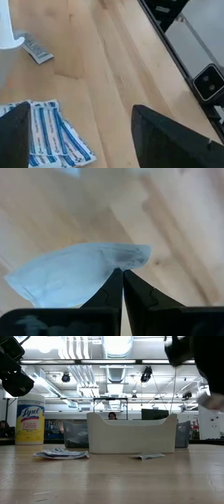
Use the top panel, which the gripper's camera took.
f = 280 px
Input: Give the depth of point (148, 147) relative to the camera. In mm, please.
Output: About 95 millimetres.
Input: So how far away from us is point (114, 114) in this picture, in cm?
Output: About 35.9 centimetres.
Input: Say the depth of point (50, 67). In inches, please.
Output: About 14.2 inches.
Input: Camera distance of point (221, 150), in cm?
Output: About 7.7 centimetres.
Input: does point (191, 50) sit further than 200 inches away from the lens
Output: No.
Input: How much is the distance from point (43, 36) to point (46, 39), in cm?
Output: About 0.8 centimetres.
